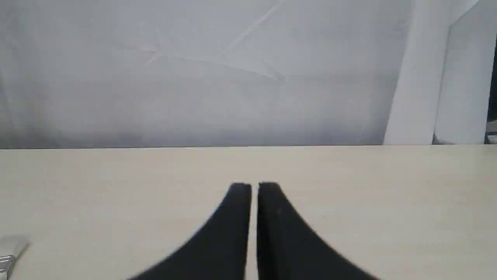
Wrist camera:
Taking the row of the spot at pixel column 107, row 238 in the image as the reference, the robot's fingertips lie above it.
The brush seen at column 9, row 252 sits 42 centimeters from the gripper's fingertips.
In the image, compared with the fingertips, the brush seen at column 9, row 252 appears lower.
